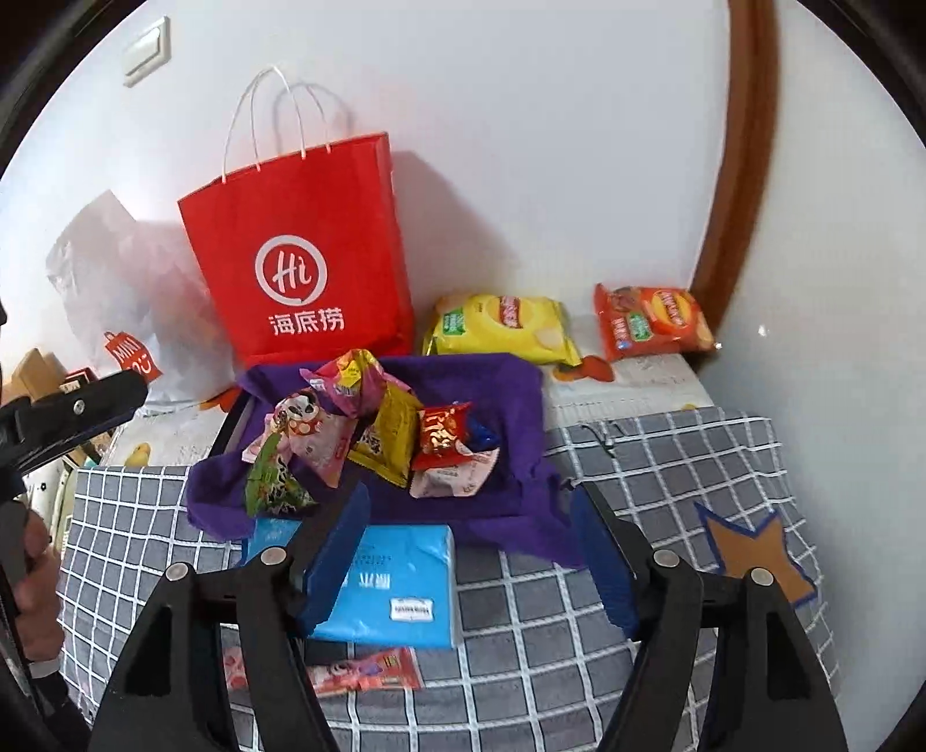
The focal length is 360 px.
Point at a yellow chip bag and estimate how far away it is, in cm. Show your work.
Position in the image: (525, 327)
Edges: (436, 325), (565, 332)
Apparent span = sqrt((565 - 436)^2 + (332 - 325)^2) = 129 px
Physical span ≈ 16.3 cm
Depth = focal length * physical span / apparent span = 360 * 16.3 / 129 = 45.5 cm
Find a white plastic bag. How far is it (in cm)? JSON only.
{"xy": [168, 335], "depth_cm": 31.6}
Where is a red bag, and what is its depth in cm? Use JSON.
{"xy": [297, 244], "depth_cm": 30.4}
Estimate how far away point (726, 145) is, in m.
0.32
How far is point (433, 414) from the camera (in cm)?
32.7
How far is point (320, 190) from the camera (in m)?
0.27
